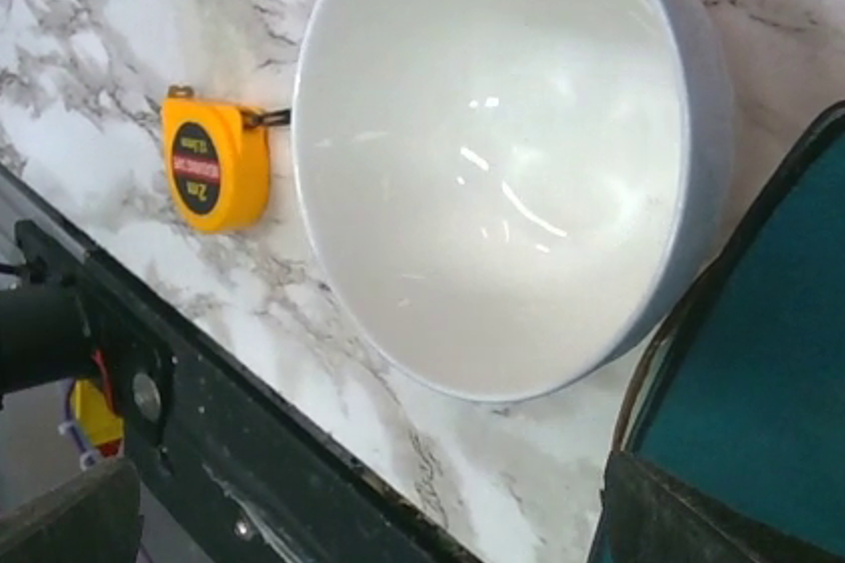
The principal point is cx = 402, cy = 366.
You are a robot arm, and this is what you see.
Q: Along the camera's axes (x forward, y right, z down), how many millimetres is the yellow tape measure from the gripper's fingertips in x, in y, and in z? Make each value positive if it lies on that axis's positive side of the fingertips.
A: (176, -70, -113)
